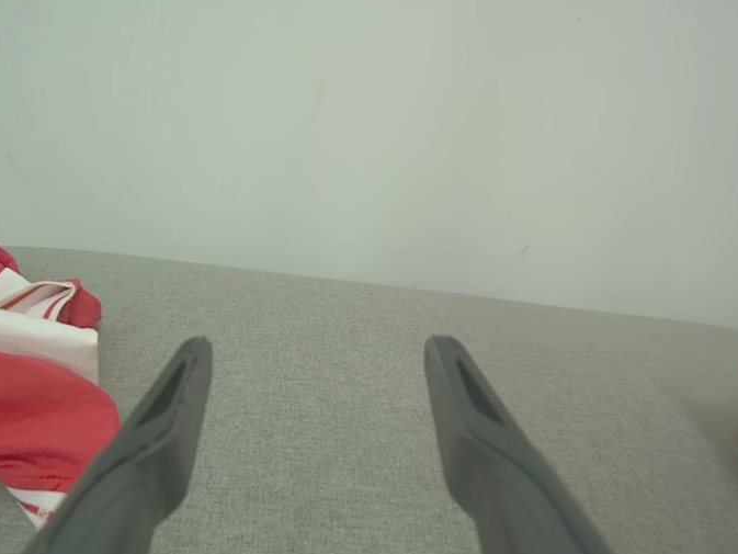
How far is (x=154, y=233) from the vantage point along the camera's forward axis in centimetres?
60.3

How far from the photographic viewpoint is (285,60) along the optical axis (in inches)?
22.13

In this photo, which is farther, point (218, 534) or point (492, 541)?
point (218, 534)

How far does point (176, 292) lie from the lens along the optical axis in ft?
1.254

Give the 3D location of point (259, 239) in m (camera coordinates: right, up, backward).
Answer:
(-0.126, 0.043, -0.619)

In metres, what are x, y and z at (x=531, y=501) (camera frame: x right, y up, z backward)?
(0.022, -0.031, -0.072)

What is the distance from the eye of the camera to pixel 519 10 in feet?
1.884

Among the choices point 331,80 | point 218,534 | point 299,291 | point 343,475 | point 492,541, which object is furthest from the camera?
point 331,80

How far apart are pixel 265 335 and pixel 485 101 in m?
0.387

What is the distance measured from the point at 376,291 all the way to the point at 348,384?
15.0 centimetres

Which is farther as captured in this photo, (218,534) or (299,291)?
(299,291)

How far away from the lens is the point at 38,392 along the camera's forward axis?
0.204 m

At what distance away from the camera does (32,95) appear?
0.541m

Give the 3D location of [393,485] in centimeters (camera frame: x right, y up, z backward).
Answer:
(1.2, -9.8, -24.3)

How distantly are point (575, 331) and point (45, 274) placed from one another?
418 millimetres

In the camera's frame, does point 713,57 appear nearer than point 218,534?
No

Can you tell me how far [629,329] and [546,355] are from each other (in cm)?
13.0

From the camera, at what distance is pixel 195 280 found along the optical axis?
0.405 meters

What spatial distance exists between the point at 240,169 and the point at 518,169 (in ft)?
1.010

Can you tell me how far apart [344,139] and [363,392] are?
0.361 metres

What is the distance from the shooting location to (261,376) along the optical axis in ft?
0.985

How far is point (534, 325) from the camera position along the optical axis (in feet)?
1.441

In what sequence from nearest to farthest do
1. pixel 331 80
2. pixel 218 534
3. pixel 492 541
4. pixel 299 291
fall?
1. pixel 492 541
2. pixel 218 534
3. pixel 299 291
4. pixel 331 80
